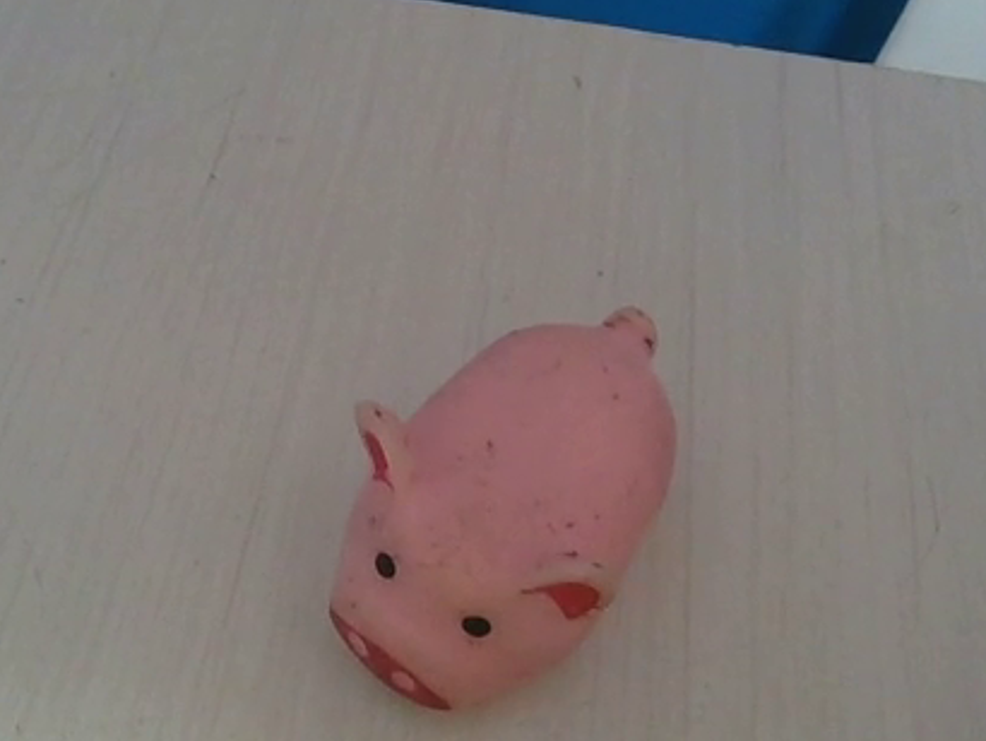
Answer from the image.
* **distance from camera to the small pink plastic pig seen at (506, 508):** 10 centimeters
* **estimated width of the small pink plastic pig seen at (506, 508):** 4 centimeters
